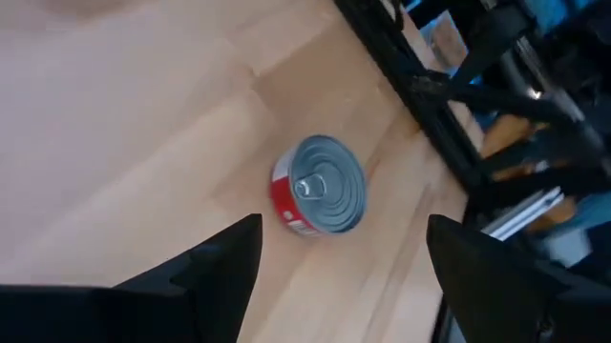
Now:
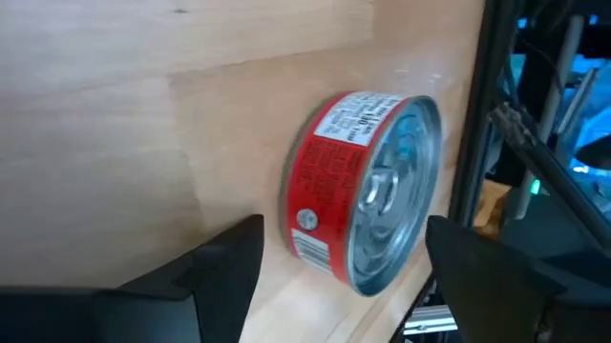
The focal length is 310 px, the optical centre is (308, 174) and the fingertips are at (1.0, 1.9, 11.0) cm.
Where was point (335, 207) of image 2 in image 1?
[288, 207]
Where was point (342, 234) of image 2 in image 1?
[301, 216]
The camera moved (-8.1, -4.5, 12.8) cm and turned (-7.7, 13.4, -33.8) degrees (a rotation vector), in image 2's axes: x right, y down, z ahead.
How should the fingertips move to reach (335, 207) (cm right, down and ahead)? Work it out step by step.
In image 1: (288, 207)
Lens distortion: small
Without the rotation = (288, 207) rotated by (7.7, -13.4, 33.8) degrees = (213, 129)
Shift in x = 213 - 335 = -122 px
Pixels from centre = 213 - 308 = -95 px
Depth = (focal length * move right - pixels from centre * move ahead) / shift = (310 * (-8.1) - (-95) * 12.8) / (-122) = (-2511 - (-1216)) / (-122) = -1295 / (-122) = 10.6 cm
Right of the camera = (x - centre x) * depth / focal length = (335 - 308) * 10.6 / 310 = 0.9 cm
Down from the camera = (y - centre y) * depth / focal length = (207 - 174) * 10.6 / 310 = 1.1 cm
From the fingertips = (right, down, depth) - fingertips = (0.9, 1.1, 10.6) - (1.0, 1.9, 11.0) = (-0.1, -0.8, -0.4) cm
Would the fingertips close on that exact spot? yes
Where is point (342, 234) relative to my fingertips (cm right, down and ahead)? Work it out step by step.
In image 1: (301, 216)
Lens distortion: small
Without the rotation = (301, 216) rotated by (7.7, -13.4, 33.8) degrees = (220, 144)
Shift in x = 220 - 342 = -122 px
Pixels from centre = 220 - 308 = -88 px
Depth = (focal length * move right - pixels from centre * move ahead) / shift = (310 * (-8.1) - (-88) * 12.8) / (-122) = (-2511 - (-1126.4)) / (-122) = -1384.6 / (-122) = 11.3 cm
Right of the camera = (x - centre x) * depth / focal length = (342 - 308) * 11.3 / 310 = 1.2 cm
Down from the camera = (y - centre y) * depth / focal length = (234 - 174) * 11.3 / 310 = 2.2 cm
From the fingertips = (right, down, depth) - fingertips = (1.2, 2.2, 11.3) - (1.0, 1.9, 11.0) = (0.2, 0.3, 0.3) cm
Would the fingertips close on that exact spot? yes
